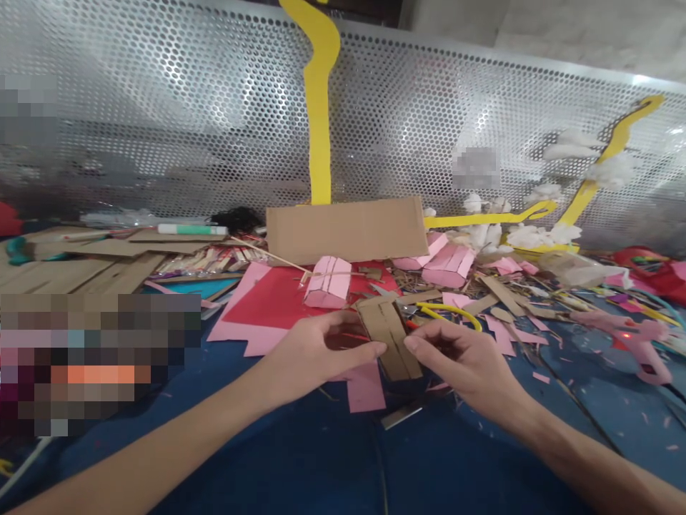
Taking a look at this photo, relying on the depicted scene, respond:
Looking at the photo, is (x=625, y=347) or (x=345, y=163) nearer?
(x=625, y=347)

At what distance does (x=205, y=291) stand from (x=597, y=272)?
736 millimetres

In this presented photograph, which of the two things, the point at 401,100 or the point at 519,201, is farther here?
the point at 519,201

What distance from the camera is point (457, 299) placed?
38.7cm

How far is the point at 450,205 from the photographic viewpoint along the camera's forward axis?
0.528 metres

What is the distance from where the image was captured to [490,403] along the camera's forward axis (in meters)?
0.172

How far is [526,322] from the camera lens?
0.346 metres

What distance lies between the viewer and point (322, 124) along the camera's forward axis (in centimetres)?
39.0

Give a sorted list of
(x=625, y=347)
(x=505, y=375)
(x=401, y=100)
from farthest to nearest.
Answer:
(x=401, y=100), (x=625, y=347), (x=505, y=375)

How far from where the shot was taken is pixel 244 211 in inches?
22.80

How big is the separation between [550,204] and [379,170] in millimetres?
431

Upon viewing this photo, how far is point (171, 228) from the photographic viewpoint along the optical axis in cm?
51.2

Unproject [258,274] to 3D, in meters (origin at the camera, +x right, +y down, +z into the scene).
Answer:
(-0.151, 0.041, 0.436)

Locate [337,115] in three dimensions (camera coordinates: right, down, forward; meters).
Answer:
(-0.008, -0.352, 0.424)

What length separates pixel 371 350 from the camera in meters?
0.222

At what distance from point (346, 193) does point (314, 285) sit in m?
0.316

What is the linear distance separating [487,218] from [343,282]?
1.352 ft

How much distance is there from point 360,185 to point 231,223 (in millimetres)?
331

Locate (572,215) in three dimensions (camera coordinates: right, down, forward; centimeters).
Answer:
(55.8, -13.6, 47.5)

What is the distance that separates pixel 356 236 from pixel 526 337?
1.205 feet

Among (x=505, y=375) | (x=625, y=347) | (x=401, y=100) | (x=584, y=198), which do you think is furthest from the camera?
(x=584, y=198)

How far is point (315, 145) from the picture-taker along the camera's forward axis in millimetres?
415
